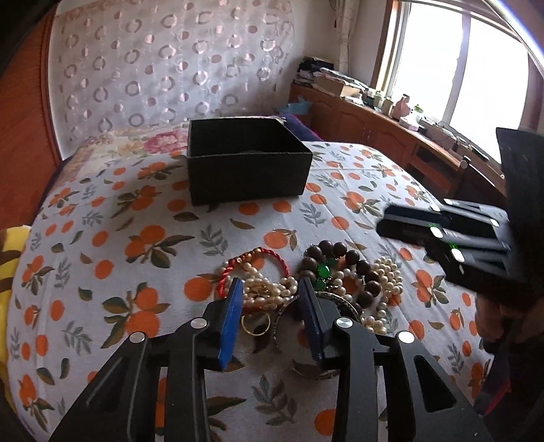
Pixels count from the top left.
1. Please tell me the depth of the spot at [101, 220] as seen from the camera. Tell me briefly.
Depth: 17.5 cm.
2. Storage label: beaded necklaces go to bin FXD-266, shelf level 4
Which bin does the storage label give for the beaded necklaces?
The label says they go to bin FXD-266.
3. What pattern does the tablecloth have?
It has a floral pattern of orange flowers and grayish leaves on a pale background.
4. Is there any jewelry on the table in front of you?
Yes, there is.
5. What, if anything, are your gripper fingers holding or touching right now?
They seem to be at the pile of beaded jewelry, but I can't tell whether they are gripping any of it.
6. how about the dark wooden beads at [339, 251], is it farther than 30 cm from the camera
nope
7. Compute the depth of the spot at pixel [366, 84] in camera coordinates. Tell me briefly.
Roughly 149.9 cm.
